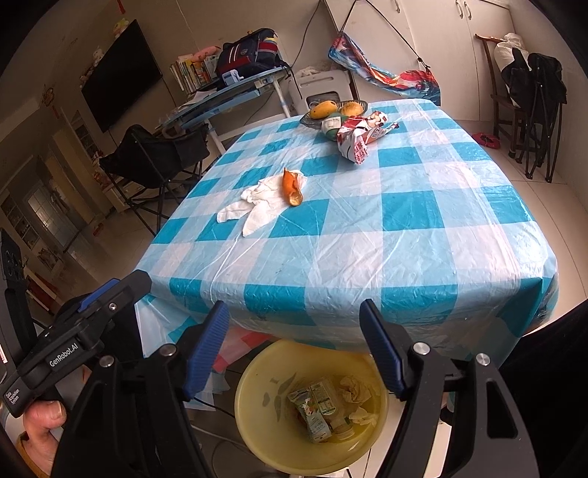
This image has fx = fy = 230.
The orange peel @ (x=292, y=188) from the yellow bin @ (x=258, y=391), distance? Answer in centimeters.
approx. 31.3 centimeters

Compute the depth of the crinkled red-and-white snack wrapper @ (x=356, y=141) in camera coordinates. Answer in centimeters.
approx. 23.9 centimeters

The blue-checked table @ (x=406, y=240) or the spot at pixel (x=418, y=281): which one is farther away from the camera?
the blue-checked table @ (x=406, y=240)

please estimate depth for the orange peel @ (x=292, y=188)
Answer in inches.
approx. 10.1 inches

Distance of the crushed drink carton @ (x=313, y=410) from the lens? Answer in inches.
approx. 13.6 inches

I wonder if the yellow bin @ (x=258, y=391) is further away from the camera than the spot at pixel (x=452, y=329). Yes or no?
yes

